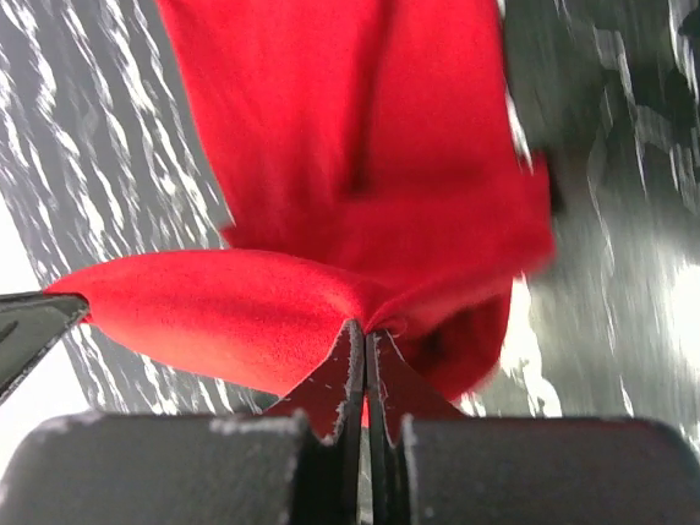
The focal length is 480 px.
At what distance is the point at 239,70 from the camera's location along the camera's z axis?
337 mm

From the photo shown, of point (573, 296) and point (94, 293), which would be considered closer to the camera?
point (573, 296)

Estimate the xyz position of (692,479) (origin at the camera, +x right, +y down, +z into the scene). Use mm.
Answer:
(23, 15, 31)

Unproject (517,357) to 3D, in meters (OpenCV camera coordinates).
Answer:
(0.104, 0.060, 0.294)

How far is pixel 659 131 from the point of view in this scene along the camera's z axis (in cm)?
21.3

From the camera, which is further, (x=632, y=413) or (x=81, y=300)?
(x=81, y=300)

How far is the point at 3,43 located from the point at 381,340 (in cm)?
63.0

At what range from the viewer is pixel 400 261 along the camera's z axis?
29.5 centimetres

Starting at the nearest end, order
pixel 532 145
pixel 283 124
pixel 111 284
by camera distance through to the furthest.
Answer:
pixel 532 145, pixel 111 284, pixel 283 124

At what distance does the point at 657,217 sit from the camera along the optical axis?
0.224 metres

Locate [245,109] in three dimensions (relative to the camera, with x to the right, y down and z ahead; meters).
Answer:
(-0.074, -0.109, 0.345)

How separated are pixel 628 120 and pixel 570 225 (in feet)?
0.190

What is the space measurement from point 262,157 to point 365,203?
0.303 ft

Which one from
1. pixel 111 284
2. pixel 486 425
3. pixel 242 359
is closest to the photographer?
pixel 486 425

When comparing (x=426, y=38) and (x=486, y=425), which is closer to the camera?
(x=486, y=425)

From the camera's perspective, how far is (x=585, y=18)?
21.6 centimetres

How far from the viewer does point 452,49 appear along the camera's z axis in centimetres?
25.3

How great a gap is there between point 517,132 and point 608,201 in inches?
2.31

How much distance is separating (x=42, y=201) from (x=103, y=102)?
23.0 cm

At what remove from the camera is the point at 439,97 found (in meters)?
0.264

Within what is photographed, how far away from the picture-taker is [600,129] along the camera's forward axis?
227mm

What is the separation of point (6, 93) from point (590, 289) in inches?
26.02

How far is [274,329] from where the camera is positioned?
0.205 m
